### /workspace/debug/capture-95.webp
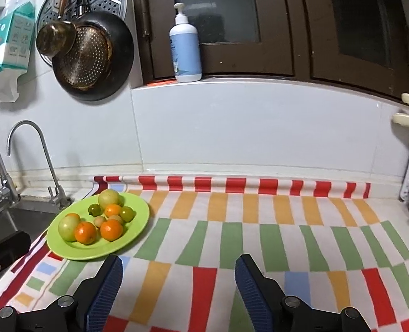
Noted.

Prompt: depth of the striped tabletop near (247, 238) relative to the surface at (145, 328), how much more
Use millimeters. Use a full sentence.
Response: Compared with the surface at (145, 328), the striped tabletop near (247, 238) is farther from the lens by 153 mm.

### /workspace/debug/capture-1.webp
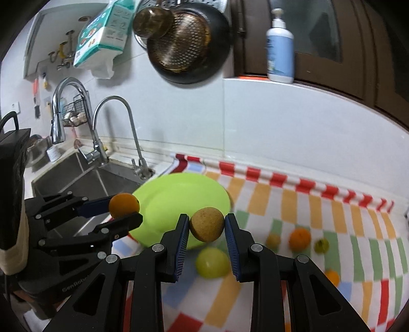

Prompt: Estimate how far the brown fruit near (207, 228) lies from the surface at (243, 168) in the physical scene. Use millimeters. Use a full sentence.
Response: In the real scene, the surface at (243, 168) and the brown fruit near (207, 228) are separated by 294 mm, point to point.

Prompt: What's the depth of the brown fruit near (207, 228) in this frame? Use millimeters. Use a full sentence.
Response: The brown fruit near (207, 228) has a depth from the camera of 111 mm.

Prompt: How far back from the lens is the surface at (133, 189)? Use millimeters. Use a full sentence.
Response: Measured from the camera, the surface at (133, 189) is 422 mm away.

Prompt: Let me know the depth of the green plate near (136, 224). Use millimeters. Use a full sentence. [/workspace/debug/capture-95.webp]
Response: The green plate near (136, 224) sits 379 mm from the camera.

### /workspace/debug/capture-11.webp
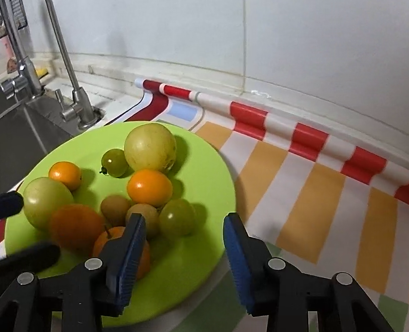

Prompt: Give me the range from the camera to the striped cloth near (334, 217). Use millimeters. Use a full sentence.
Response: The striped cloth near (334, 217) sits 187 mm from the camera.

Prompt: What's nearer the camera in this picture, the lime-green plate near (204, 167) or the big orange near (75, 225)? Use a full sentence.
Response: In this photo, of the lime-green plate near (204, 167) and the big orange near (75, 225), the one closer to the camera is the big orange.

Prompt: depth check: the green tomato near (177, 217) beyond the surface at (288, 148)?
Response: no

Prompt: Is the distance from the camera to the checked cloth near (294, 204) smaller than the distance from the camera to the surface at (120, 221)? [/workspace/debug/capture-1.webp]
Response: no

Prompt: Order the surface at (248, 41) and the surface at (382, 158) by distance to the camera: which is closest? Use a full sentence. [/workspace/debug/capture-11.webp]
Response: The surface at (248, 41) and the surface at (382, 158) differ in depth, and the closer of them is the surface at (382, 158).

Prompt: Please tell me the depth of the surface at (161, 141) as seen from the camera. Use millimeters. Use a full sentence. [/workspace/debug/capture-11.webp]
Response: Along the camera's viewing axis, the surface at (161, 141) is 202 mm out.

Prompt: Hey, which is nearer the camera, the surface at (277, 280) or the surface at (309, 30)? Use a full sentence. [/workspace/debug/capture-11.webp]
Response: In the comparison between the surface at (277, 280) and the surface at (309, 30), the closer to the camera is the surface at (277, 280).

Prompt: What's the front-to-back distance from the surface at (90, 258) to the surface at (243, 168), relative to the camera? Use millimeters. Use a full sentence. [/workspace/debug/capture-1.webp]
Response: Seen from the camera, the surface at (243, 168) lies further off than the surface at (90, 258) by about 312 mm.

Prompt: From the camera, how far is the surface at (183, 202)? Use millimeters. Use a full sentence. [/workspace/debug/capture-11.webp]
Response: The surface at (183, 202) appears at a camera distance of 171 mm.

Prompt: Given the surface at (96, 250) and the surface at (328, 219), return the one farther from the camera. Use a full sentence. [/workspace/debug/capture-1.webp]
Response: Looking at the surface at (96, 250) and the surface at (328, 219), the one further back is the surface at (328, 219).

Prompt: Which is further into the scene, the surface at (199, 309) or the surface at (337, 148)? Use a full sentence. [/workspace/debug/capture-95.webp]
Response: Between the surface at (199, 309) and the surface at (337, 148), the greater distance from the camera belongs to the surface at (337, 148).

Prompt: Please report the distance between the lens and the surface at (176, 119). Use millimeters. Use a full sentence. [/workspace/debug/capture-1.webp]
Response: The distance from the camera to the surface at (176, 119) is 422 mm.

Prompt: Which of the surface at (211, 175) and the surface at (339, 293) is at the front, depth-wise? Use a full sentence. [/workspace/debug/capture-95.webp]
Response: Checking the surface at (211, 175) against the surface at (339, 293), the one with less depth is the surface at (339, 293).

